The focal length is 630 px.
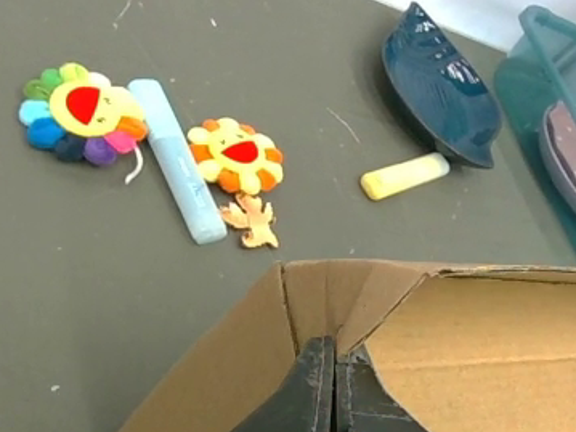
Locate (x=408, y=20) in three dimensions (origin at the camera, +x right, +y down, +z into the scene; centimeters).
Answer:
(12.6, -20.2, 66.4)

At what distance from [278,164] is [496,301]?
0.245 meters

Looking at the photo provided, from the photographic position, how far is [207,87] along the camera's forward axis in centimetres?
48.2

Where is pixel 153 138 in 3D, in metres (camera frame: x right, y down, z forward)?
(-0.085, -0.048, 0.409)

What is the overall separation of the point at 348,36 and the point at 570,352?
46.6cm

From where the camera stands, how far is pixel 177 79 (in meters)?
0.469

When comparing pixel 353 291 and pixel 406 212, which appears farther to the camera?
pixel 406 212

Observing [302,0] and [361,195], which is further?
[302,0]

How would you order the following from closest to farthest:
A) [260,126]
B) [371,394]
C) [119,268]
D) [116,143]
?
1. [371,394]
2. [119,268]
3. [116,143]
4. [260,126]

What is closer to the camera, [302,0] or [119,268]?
[119,268]

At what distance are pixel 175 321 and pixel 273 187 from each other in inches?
4.93

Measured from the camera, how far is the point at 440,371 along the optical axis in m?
0.196

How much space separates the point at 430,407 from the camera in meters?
0.186

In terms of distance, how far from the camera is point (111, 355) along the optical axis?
327mm

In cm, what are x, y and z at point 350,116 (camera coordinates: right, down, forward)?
(5.6, -8.7, 56.3)

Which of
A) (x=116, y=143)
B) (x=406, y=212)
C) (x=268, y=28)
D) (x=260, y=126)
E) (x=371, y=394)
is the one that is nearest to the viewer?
(x=371, y=394)

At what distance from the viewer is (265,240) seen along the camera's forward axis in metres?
0.421

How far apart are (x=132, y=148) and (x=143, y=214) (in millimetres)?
40

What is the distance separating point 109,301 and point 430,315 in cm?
19.9

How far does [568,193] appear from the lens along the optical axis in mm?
668

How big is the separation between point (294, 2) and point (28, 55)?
0.284m

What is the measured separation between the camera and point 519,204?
2.124ft

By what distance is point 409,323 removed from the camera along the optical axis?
0.659ft
